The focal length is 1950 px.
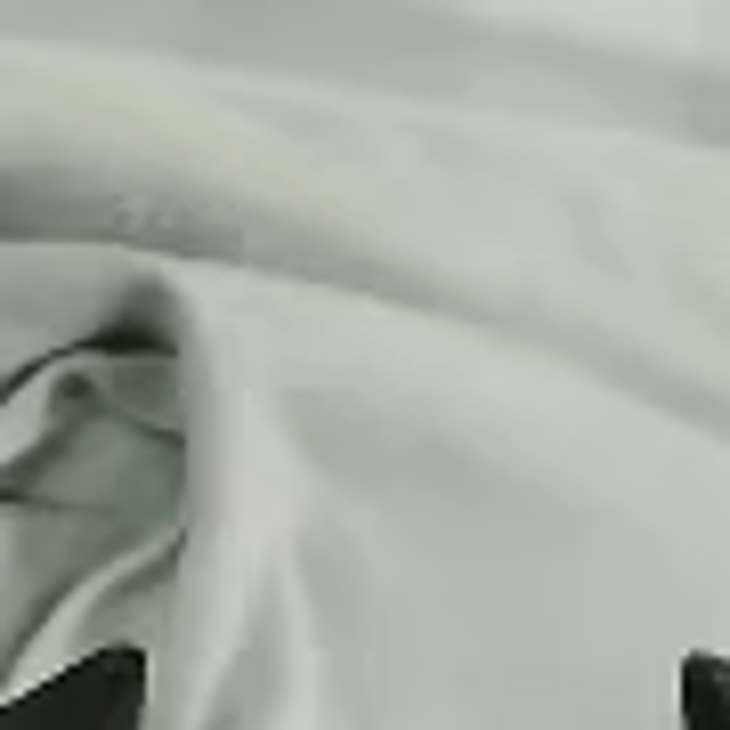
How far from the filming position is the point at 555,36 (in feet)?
0.85

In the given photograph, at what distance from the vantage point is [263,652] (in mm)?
255

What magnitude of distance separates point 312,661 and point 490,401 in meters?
0.04

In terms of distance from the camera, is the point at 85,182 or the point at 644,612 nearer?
the point at 85,182

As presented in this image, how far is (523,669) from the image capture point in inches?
11.14

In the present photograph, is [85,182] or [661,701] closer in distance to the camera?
[85,182]

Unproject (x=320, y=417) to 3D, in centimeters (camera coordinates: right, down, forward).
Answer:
(-0.6, 0.7, 25.2)

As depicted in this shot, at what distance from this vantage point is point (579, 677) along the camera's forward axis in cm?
29.0

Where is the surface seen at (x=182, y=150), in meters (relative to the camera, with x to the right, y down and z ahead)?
(-0.021, -0.025, 0.232)

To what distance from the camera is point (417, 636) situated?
27.0 cm

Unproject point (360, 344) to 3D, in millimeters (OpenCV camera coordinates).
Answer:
(0, -3, 253)

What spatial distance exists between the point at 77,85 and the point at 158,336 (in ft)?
0.11

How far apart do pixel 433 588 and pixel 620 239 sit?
0.06 metres

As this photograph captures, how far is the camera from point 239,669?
0.25 meters

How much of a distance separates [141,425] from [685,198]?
0.09 meters

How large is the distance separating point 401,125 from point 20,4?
0.178ft

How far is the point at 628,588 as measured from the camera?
0.29m

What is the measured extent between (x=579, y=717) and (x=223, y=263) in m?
0.10

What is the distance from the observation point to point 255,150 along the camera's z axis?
0.779 ft

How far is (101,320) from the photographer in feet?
0.76
